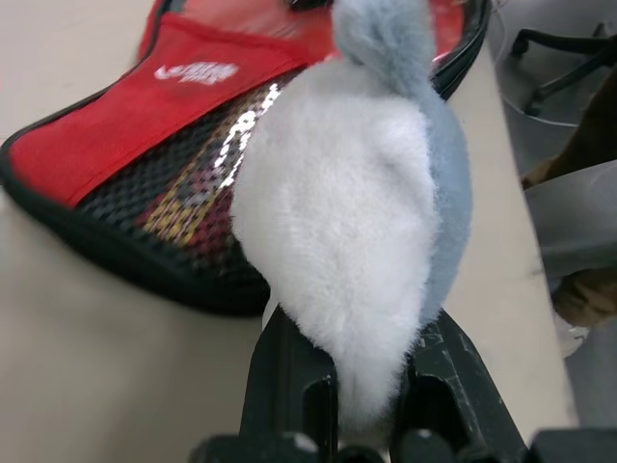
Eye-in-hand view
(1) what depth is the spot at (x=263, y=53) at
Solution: Roughly 17.1 centimeters
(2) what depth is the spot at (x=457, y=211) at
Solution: Roughly 6.2 centimeters
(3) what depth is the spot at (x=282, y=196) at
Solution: Roughly 6.4 centimeters
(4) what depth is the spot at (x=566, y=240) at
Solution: Roughly 31.8 centimeters
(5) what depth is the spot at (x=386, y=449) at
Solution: Roughly 6.5 centimeters
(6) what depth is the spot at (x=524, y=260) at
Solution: Roughly 14.5 centimeters
